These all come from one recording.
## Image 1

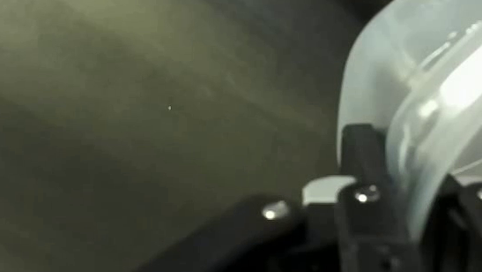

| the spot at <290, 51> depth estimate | 34.0in |
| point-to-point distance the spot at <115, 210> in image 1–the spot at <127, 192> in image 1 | 0.9in |
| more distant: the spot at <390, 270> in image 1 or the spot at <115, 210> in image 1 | the spot at <115, 210> in image 1 |
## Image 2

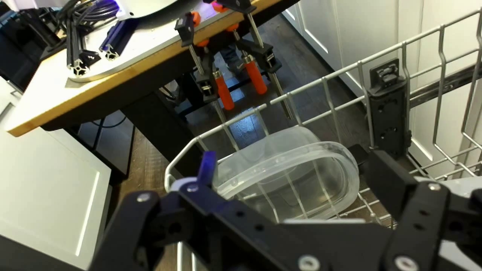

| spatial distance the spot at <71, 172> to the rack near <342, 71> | 49.1in |
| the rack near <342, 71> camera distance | 11.8in |
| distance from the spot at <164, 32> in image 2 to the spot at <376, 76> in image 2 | 14.2in |
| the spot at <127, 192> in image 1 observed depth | 29.8in |
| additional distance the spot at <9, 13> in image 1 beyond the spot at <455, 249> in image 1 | 20.7in |
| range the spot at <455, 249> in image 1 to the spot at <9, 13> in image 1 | 24.0in |
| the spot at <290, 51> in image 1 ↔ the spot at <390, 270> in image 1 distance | 30.7in |
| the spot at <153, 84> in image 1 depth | 29.6in |
